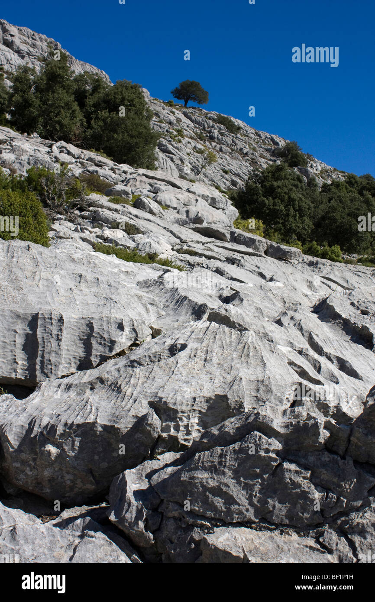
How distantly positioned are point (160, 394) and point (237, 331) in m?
2.27

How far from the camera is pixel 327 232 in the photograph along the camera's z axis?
43656mm

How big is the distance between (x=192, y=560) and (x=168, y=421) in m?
1.96

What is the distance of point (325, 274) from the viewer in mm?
17719

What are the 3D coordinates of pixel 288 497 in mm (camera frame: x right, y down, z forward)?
(1299, 2539, 5293)

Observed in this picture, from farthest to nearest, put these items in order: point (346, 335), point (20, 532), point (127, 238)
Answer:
point (127, 238), point (346, 335), point (20, 532)

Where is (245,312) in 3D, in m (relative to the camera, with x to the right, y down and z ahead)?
(1.33, 0.25, 9.36)

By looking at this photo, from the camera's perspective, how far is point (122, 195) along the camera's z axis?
2378 centimetres

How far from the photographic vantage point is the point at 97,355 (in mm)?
8219

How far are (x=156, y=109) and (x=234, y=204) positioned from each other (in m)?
40.4

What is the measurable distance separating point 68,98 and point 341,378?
42.3 m

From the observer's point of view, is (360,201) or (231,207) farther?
(360,201)

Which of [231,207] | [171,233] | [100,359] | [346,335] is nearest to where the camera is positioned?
[100,359]

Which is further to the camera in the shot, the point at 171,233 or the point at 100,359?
the point at 171,233

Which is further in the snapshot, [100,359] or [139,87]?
[139,87]

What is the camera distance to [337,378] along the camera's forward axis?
8062 mm

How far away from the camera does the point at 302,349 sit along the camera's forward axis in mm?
8609

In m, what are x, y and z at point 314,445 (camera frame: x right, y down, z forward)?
(1.73, 1.96, 5.57)

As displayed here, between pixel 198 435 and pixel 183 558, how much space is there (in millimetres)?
1839

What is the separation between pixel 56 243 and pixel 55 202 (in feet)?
19.5

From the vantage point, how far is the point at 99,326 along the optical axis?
8336 mm

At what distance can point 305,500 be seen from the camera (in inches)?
207

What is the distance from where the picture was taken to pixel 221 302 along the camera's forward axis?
10.7m
